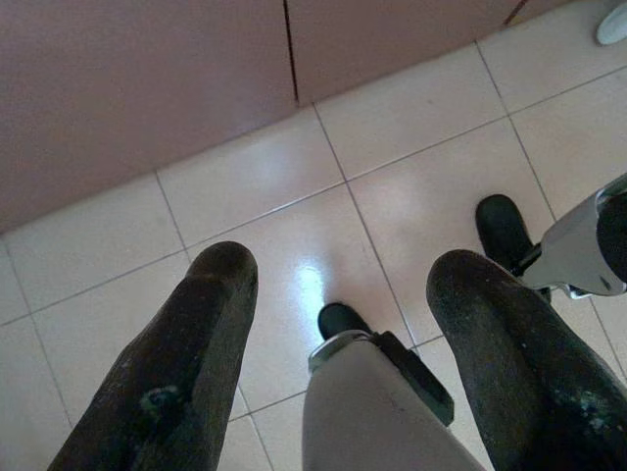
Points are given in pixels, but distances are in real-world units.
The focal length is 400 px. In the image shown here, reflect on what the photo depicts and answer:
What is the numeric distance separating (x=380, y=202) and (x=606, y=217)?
361 mm

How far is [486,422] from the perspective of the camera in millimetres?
79

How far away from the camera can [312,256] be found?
0.661 metres

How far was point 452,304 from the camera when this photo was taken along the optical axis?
0.303 feet

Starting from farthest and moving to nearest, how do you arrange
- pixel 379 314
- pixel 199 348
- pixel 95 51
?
1. pixel 379 314
2. pixel 95 51
3. pixel 199 348

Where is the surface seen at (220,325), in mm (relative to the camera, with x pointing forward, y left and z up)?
(69, 17, -16)

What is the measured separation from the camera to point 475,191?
0.653 m

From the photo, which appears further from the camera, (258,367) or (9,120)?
(258,367)

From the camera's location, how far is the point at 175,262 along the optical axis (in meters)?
0.669

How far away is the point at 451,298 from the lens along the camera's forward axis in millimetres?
92

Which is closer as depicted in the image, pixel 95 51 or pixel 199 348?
pixel 199 348

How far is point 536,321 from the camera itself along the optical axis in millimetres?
67

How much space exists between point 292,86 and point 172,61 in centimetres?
20.4

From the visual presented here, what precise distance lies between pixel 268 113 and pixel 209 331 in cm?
59.7

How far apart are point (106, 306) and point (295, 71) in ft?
1.630

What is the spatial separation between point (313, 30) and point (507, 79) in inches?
15.15

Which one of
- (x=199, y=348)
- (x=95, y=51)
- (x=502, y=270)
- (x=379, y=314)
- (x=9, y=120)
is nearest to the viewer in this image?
(x=199, y=348)

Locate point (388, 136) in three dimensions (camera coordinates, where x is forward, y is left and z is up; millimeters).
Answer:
(661, -122, 158)

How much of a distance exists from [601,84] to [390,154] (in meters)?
0.365

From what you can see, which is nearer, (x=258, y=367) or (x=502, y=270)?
(x=502, y=270)

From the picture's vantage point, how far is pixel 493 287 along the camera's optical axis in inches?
3.08

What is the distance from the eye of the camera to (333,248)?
2.163 ft

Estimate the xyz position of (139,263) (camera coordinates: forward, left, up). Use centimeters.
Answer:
(67.1, 29.9, -5.5)
